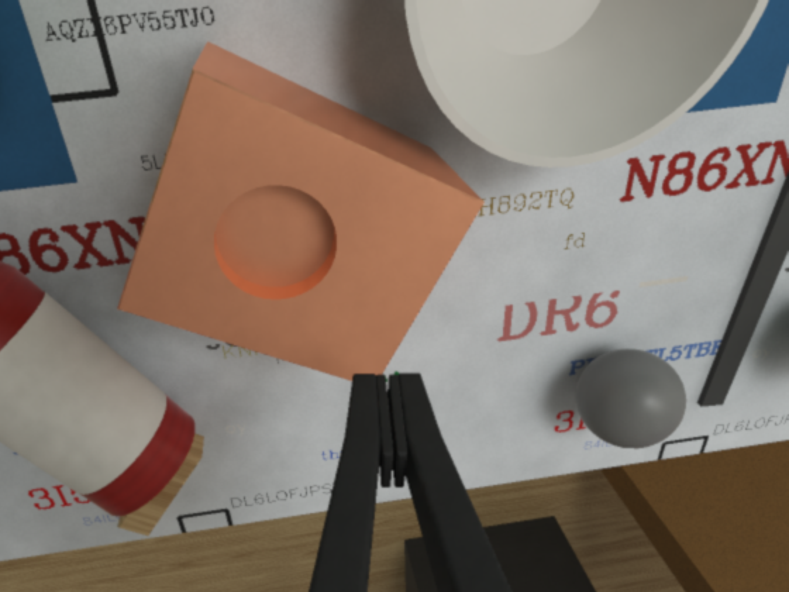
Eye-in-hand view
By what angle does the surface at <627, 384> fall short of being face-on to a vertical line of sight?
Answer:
Approx. 63°.
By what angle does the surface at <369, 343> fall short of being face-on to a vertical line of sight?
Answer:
Approx. 0°.
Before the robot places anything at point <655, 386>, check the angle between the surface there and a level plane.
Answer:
Approx. 51°.
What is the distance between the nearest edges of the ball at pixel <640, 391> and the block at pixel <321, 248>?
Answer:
Approx. 4 in.
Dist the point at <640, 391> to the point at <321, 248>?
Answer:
Approx. 5 in.
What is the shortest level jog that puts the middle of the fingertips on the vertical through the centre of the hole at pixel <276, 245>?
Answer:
Approx. 1 in.
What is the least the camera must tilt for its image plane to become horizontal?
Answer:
Approx. 31°.
